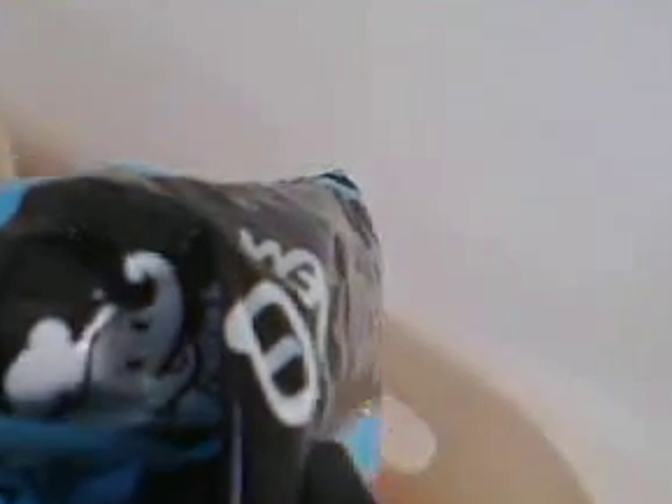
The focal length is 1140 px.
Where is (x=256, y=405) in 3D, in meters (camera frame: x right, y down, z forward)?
(-0.007, 0.013, 0.097)

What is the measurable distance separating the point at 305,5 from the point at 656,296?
12.5cm

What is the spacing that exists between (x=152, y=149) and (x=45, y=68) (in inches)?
1.59

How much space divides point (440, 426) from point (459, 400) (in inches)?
0.49

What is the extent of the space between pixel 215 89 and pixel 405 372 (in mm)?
105

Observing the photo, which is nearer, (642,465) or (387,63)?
(387,63)

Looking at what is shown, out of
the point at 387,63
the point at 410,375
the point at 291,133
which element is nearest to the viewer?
the point at 387,63

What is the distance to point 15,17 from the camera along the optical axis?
0.332m

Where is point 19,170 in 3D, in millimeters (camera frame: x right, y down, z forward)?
(-102, -26, 364)

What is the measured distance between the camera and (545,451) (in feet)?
1.116

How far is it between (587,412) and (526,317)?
3.9 centimetres

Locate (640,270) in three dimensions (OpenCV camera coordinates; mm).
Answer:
(83, 5, 321)

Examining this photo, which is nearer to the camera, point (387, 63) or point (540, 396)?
point (387, 63)

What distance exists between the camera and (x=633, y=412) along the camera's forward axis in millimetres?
352

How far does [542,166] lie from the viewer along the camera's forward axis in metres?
0.310

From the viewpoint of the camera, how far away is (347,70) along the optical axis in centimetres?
31.0

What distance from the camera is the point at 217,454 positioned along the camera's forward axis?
0.347 ft

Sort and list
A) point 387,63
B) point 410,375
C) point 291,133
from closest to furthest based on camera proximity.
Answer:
point 387,63, point 291,133, point 410,375

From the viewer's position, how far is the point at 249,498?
9.6cm

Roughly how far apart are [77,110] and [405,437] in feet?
0.477

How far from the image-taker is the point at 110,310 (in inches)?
3.73

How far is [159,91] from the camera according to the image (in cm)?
33.2

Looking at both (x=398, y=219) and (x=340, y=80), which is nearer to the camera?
(x=340, y=80)
